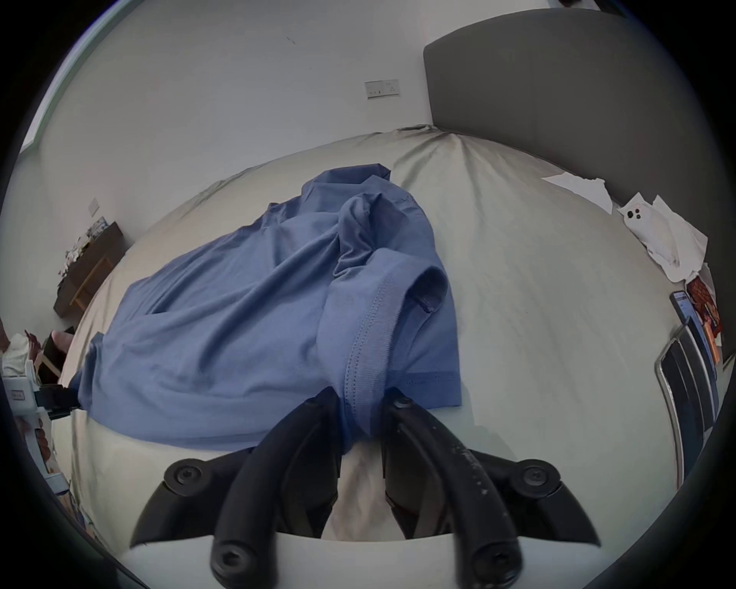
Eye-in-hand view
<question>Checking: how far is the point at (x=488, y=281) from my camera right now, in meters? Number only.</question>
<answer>0.167</answer>
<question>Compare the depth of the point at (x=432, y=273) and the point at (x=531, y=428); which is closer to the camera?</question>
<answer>point at (x=531, y=428)</answer>
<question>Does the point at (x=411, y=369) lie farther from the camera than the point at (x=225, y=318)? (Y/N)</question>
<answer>N</answer>
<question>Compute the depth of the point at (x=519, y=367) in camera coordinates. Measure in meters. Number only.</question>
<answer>0.115</answer>
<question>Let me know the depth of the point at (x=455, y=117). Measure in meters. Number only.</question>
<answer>0.701</answer>
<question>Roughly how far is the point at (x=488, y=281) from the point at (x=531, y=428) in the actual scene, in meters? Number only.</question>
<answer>0.120</answer>
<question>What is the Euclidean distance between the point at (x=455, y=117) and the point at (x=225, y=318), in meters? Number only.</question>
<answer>1.094</answer>
